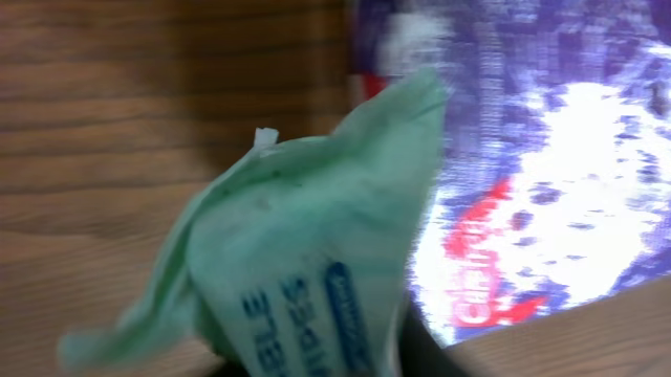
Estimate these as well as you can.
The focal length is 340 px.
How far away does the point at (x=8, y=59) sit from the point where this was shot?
Approximately 5 inches.
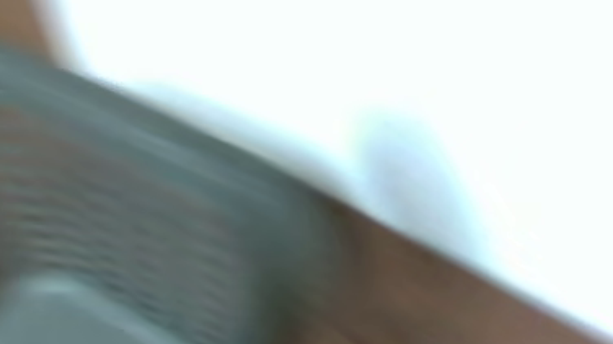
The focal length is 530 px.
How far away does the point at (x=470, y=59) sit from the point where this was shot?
Approximately 16 inches.
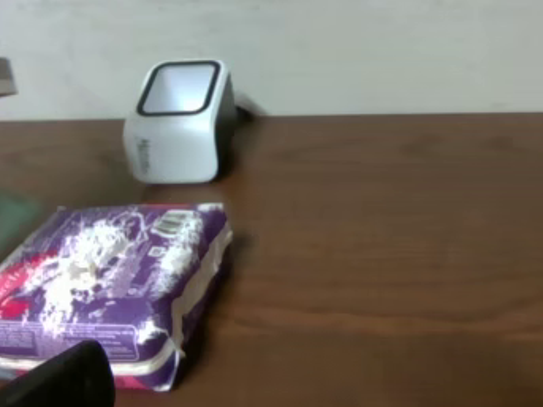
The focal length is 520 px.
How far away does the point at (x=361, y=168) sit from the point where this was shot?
Approximately 20 inches.
